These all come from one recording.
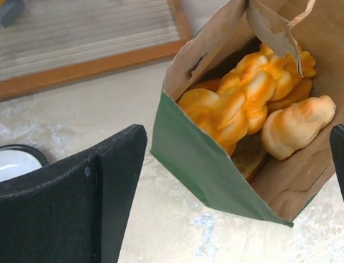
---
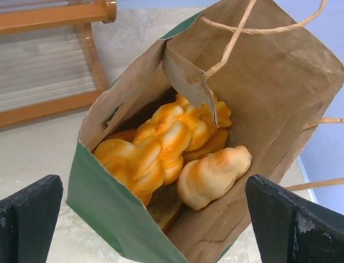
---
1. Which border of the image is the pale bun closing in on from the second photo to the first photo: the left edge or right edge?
right edge
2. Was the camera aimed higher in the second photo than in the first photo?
yes
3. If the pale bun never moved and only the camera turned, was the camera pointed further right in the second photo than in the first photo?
yes
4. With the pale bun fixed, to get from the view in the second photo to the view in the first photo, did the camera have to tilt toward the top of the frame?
no
